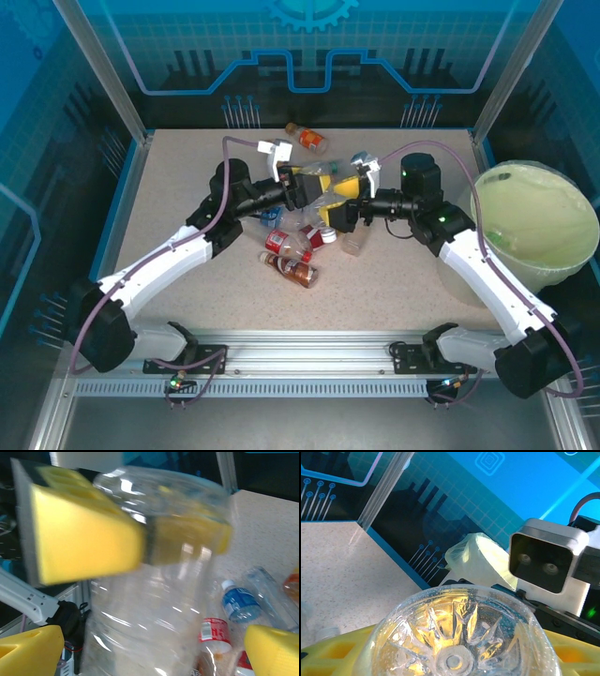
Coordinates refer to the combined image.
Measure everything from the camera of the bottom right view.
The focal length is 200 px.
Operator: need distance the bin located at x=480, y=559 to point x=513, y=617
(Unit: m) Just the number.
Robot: 0.346
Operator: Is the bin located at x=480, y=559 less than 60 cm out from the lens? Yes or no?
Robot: yes
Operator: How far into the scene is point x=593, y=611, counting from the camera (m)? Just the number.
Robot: 0.215
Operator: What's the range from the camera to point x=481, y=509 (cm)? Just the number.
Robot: 65.1
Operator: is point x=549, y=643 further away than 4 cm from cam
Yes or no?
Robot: yes
